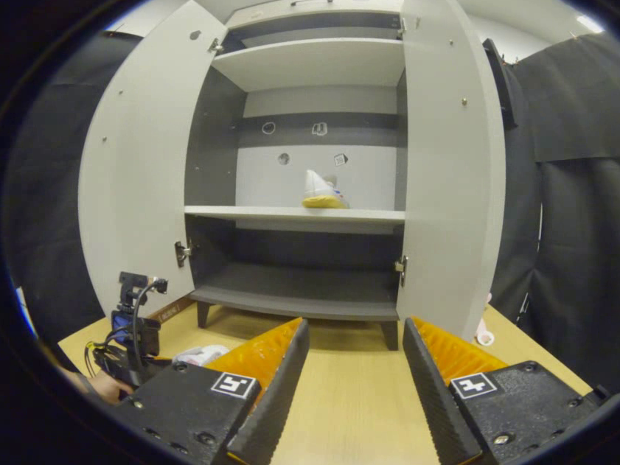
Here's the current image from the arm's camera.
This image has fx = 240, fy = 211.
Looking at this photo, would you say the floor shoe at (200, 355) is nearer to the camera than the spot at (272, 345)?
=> No.
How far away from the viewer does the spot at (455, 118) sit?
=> 17.4 cm.
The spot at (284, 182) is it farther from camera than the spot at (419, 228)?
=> Yes.
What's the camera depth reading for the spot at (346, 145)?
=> 64.6 cm.
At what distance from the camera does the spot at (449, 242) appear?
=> 20.3 cm.
